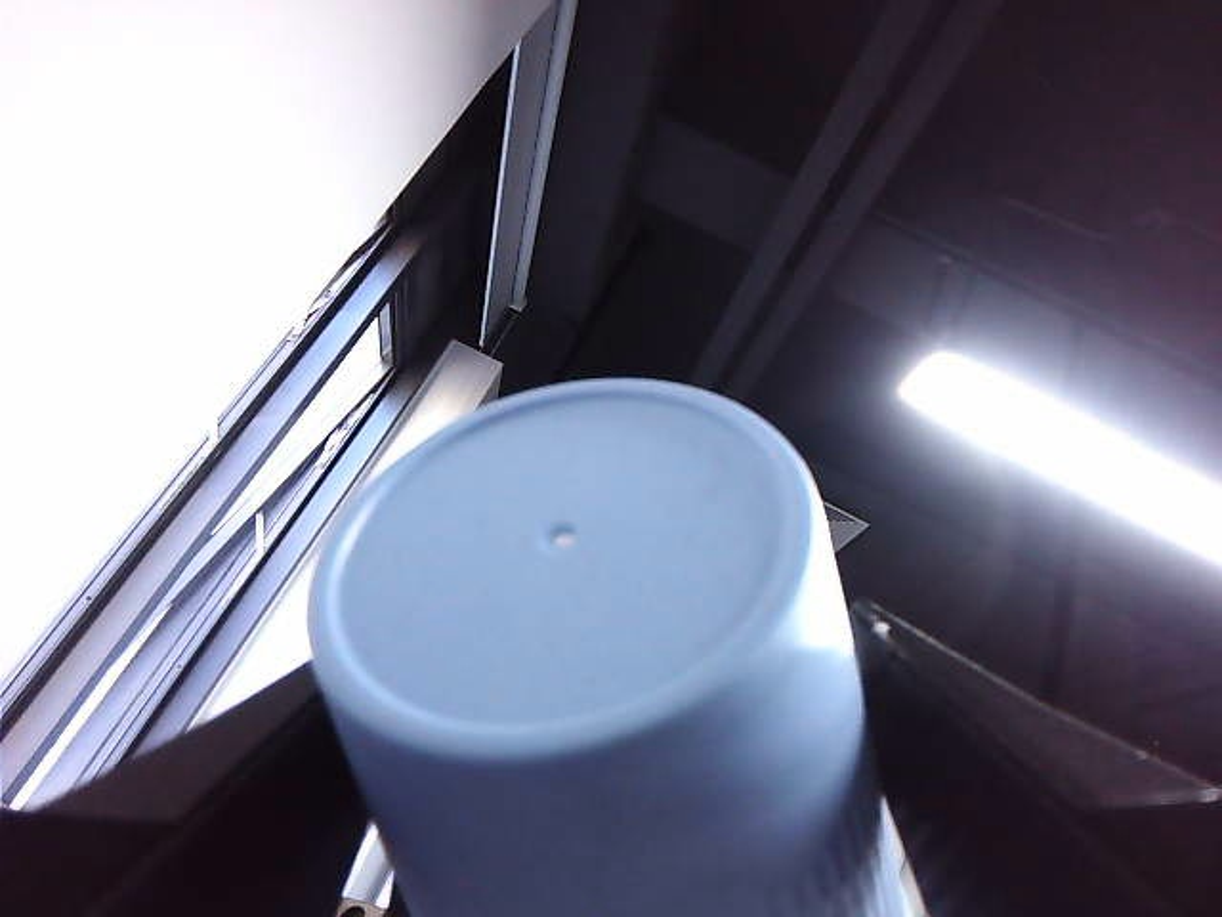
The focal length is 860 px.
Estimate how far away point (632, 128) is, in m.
2.564
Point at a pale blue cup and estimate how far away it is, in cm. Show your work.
Location: (571, 556)
Opposite edges: (337, 733), (849, 625)
Apparent span = sqrt((849 - 337)^2 + (733 - 625)^2) = 523 px
Real span: about 5.4 cm
Depth = focal length * real span / apparent span = 860 * 5.4 / 523 = 8.9 cm
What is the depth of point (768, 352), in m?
3.108
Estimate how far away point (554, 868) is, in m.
0.080
